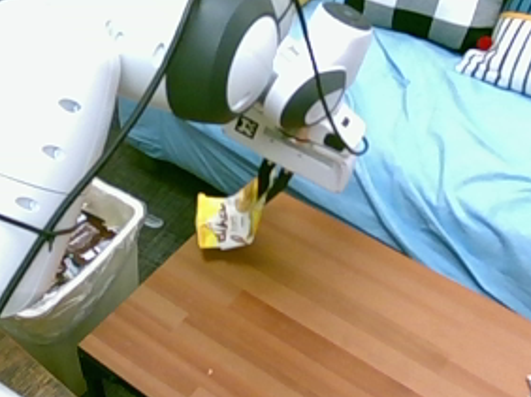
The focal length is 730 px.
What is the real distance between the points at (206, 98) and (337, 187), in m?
0.59
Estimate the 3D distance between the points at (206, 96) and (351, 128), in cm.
55.4
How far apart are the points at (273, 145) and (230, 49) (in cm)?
59.0
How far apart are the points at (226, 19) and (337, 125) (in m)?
0.54
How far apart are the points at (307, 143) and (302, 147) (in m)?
0.02
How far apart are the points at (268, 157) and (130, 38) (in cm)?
60.0
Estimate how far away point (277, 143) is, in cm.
104.4
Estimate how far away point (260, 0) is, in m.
0.49
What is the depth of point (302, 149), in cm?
103.3
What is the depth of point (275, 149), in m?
1.05
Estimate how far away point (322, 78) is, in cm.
85.5
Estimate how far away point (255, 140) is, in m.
1.06
